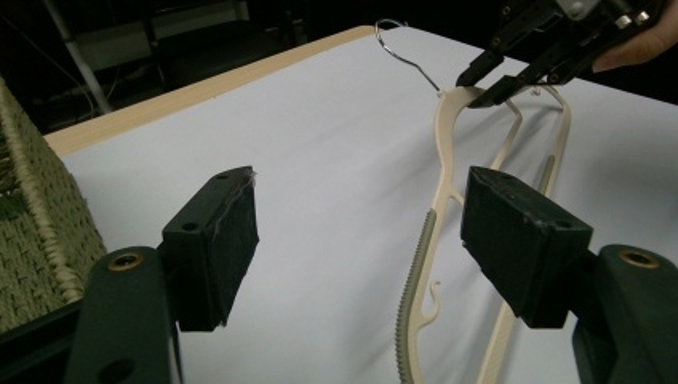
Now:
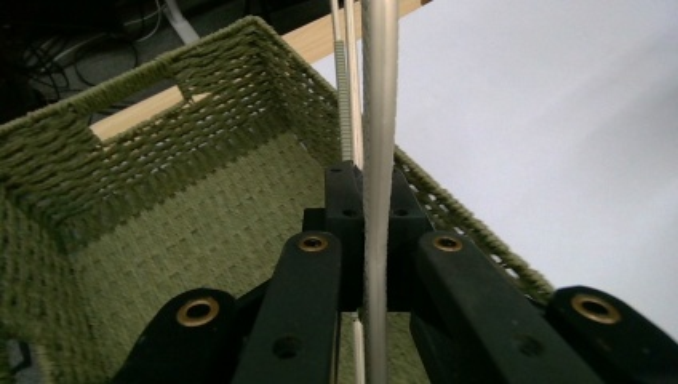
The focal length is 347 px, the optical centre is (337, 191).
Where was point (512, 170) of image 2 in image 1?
[321, 223]
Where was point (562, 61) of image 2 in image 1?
[401, 113]
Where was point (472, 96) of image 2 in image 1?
[296, 149]
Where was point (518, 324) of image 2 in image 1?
on the gripper
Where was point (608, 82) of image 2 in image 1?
hidden
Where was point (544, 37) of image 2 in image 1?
[387, 94]
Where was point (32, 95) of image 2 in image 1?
out of view
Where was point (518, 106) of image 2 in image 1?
[345, 156]
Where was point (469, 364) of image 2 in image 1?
on the gripper
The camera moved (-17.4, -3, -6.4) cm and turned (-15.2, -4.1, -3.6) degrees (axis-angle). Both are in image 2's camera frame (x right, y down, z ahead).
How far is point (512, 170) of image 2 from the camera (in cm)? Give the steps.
Match in image 1: (321, 223)
Lens distortion: small
Without the rotation = (321, 223) rotated by (15.2, 4.1, 3.6) degrees = (347, 130)
Parallax in x = 347 - 512 = -165 px
Pixels from centre = 347 - 337 = 10 px
Depth = (focal length × move right - pixels from centre × move ahead) / parallax = (347 × (-17.4) - 10 × (-6.4)) / (-165) = (-6037.8 - (-64)) / (-165) = -5973.8 / (-165) = 36.2 cm
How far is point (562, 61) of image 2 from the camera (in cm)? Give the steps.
Match in image 1: (401, 113)
Lens distortion: small
Without the rotation = (401, 113) rotated by (15.2, 4.1, 3.6) degrees = (444, 11)
Parallax in x = 444 - 562 = -118 px
Pixels from centre = 444 - 337 = 107 px
Depth = (focal length × move right - pixels from centre × move ahead) / parallax = (347 × (-17.4) - 107 × (-6.4)) / (-118) = (-6037.8 - (-684.8)) / (-118) = -5353 / (-118) = 45.4 cm
